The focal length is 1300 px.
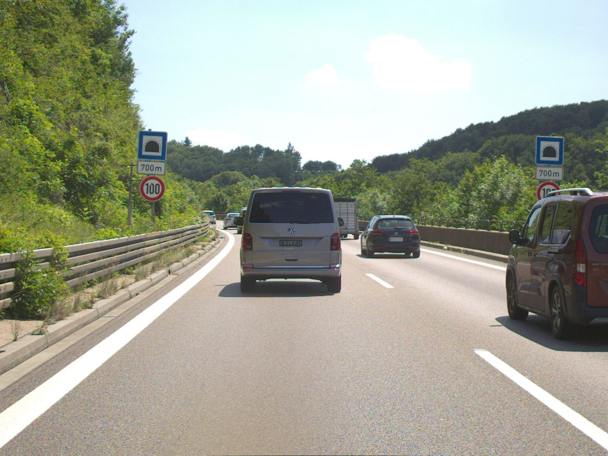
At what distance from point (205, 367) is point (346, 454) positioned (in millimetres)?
4581

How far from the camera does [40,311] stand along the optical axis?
53.5 ft

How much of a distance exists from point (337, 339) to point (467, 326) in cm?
264

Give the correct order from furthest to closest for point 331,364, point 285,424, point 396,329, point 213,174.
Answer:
point 213,174 → point 396,329 → point 331,364 → point 285,424

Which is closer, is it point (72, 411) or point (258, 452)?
point (258, 452)

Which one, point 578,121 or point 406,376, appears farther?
point 578,121

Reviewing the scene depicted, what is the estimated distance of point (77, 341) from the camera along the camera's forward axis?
14872 mm

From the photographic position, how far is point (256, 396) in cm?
1062

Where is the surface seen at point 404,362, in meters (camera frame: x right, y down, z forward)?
(1.01, 1.34, 13.04)

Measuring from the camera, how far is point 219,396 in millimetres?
10579

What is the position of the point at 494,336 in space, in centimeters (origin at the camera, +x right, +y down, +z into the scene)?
(235, 132, 1605)

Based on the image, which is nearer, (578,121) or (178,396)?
(178,396)

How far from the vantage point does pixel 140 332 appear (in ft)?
53.8

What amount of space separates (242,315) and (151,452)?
412 inches

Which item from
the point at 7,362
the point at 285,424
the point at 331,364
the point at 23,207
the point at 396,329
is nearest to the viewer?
the point at 285,424

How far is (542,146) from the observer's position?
38.7 m

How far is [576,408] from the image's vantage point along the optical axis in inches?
399

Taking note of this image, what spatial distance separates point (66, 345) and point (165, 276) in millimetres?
12470

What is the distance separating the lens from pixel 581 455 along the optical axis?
26.8 feet

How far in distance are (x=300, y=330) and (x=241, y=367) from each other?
153 inches

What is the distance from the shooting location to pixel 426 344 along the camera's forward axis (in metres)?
14.9

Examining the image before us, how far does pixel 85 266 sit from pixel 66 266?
210 cm

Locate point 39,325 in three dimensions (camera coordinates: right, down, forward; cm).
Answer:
(-315, 115, 1551)
